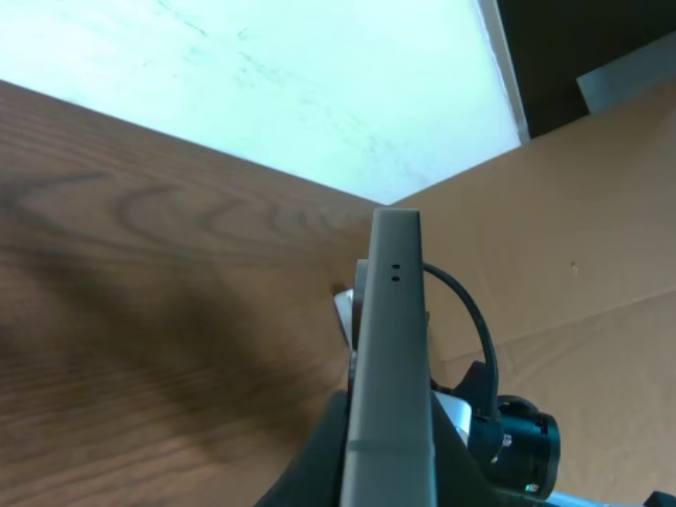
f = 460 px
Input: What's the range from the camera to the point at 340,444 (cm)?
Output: 7.1 centimetres
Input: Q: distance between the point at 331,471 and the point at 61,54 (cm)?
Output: 43.0 centimetres
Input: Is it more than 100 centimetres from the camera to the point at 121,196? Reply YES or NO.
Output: NO
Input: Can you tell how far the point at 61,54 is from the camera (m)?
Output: 0.384 metres
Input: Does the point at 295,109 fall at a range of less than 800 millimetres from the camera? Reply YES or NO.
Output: YES
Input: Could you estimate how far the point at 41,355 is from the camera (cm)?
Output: 33.7 centimetres
